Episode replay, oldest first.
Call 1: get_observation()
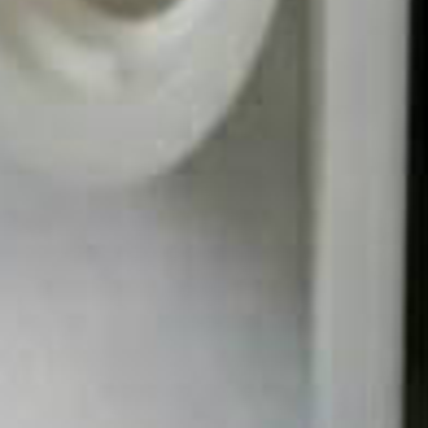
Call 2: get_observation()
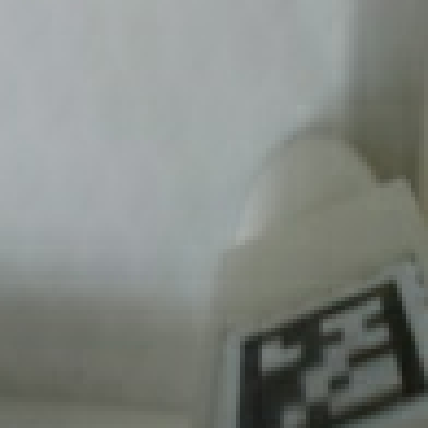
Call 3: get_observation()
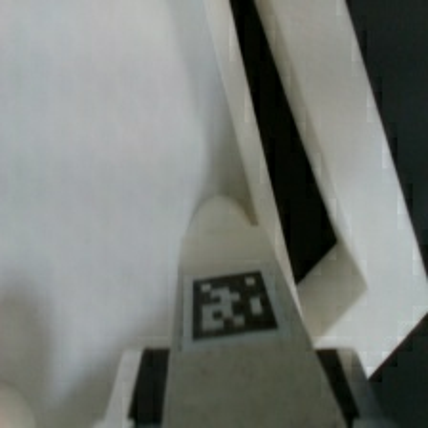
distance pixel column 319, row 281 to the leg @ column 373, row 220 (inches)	1
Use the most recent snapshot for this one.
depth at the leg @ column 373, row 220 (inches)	4
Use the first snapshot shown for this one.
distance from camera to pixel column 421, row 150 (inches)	4
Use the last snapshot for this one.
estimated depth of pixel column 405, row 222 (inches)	4
